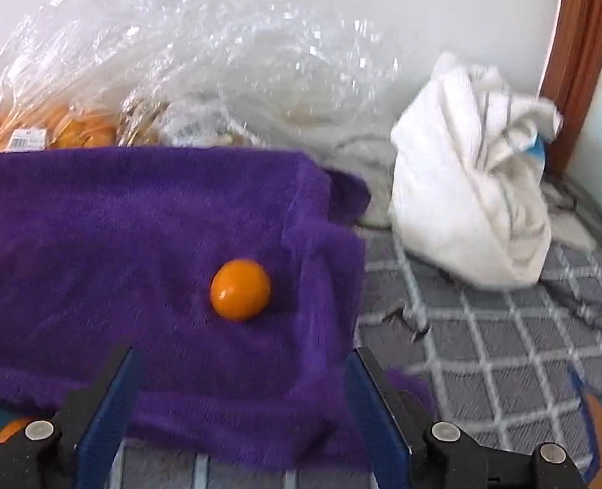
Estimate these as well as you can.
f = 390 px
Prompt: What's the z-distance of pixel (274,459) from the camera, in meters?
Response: 0.162 m or so.

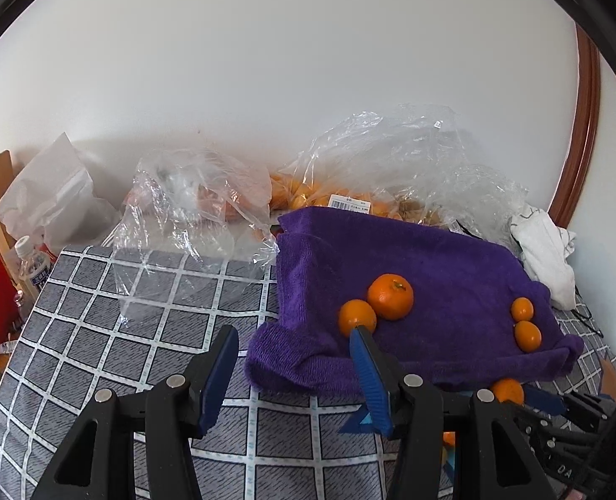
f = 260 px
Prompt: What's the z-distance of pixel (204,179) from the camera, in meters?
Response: 0.274 m or so.

